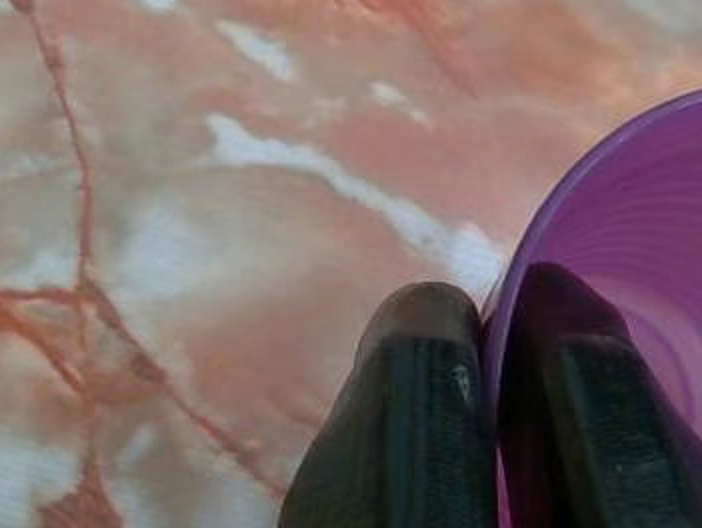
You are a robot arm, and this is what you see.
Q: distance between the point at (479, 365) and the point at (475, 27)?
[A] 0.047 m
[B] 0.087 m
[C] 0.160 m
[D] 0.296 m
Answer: [C]
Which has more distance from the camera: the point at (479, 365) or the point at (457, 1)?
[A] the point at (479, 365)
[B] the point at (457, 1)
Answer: [B]
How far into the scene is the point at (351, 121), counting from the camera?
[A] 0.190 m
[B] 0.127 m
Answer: [A]
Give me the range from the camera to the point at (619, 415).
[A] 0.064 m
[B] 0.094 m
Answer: [A]
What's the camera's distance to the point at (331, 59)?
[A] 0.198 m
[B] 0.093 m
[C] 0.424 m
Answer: [A]
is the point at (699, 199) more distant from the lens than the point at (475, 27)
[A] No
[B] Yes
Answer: [A]
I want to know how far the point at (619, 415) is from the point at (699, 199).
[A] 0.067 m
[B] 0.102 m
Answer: [A]
